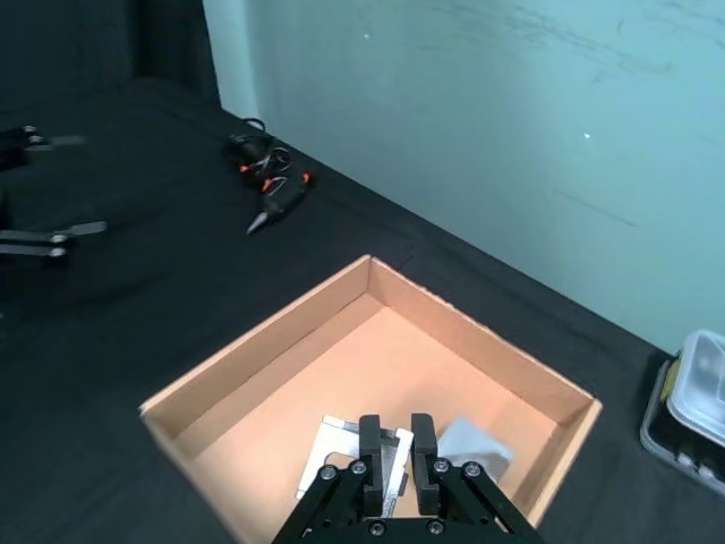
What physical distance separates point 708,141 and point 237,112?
905mm

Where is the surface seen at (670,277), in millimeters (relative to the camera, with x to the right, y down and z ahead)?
(418, 5, 599)

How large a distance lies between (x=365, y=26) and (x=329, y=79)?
13.9 centimetres

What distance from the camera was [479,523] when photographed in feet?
0.376

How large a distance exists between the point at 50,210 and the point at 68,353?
0.644ft

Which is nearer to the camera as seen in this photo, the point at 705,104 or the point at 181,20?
the point at 705,104

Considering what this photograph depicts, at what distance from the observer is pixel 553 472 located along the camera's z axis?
0.249 m

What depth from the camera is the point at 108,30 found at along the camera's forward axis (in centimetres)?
69.8

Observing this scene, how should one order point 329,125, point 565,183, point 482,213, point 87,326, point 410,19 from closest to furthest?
point 87,326 → point 565,183 → point 410,19 → point 482,213 → point 329,125

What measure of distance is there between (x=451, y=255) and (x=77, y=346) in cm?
32.8

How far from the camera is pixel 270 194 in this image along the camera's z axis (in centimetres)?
45.5

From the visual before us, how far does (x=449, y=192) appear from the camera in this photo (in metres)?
0.791

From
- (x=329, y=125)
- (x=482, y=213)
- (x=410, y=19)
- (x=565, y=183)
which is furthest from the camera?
(x=329, y=125)

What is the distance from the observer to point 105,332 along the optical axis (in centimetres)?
34.0

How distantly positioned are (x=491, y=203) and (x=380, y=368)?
49.0 cm

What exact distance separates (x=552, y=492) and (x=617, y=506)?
0.074 meters

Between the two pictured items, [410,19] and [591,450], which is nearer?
[591,450]

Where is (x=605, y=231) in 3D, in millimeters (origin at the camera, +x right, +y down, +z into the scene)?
(347, -59, 631)

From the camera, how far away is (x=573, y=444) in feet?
0.856

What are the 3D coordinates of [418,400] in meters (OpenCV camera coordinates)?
(0.041, 0.091, 0.318)

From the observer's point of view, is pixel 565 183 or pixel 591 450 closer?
pixel 591 450

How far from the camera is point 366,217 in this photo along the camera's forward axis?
1.569ft

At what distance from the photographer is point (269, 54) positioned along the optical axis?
94.2 cm
